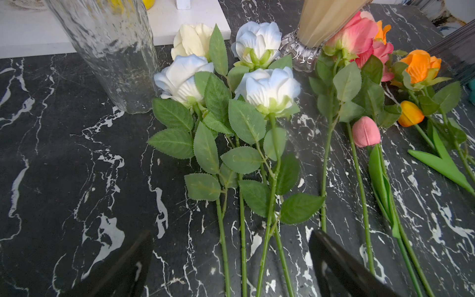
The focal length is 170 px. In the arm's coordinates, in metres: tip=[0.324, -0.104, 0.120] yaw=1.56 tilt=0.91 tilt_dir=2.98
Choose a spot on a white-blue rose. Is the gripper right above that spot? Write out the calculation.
White-blue rose: pixel (256, 45)
Where the gripper would land: (214, 232)
Gap right in the image: about 0.048 m
Gap up in the image: about 0.243 m
Image right, in the arm's axes = (cos(yaw), sin(yaw)) = (cos(1.56), sin(1.56)) = (0.011, 1.000)
Image up, in the arm's axes = (-sin(yaw), cos(yaw)) = (-1.000, 0.011)
Move = gap right * image right + gap up * image up = 0.048 * (0.011, 1.000) + 0.243 * (-1.000, 0.011) = (-0.242, 0.051) m
Goal = tip + move = (0.324, -0.104) + (-0.242, 0.051) = (0.082, -0.053) m
Distance to move = sqrt((-0.242)^2 + 0.051^2) = 0.247 m
Lined up (within 0.02 m)? 0.247 >= 0.02, so no
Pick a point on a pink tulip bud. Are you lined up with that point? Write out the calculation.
Pink tulip bud: pixel (367, 136)
Where the gripper would land: (214, 232)
Gap right in the image: about 0.226 m
Gap up in the image: about 0.123 m
Image right, in the arm's axes = (cos(yaw), sin(yaw)) = (cos(1.56), sin(1.56)) = (0.011, 1.000)
Image up, in the arm's axes = (-sin(yaw), cos(yaw)) = (-1.000, 0.011)
Move = gap right * image right + gap up * image up = 0.226 * (0.011, 1.000) + 0.123 * (-1.000, 0.011) = (-0.121, 0.227) m
Goal = tip + move = (0.324, -0.104) + (-0.121, 0.227) = (0.203, 0.123) m
Distance to move = sqrt((-0.121)^2 + 0.227^2) = 0.257 m
Lined up (within 0.02 m)? 0.257 >= 0.02, so no
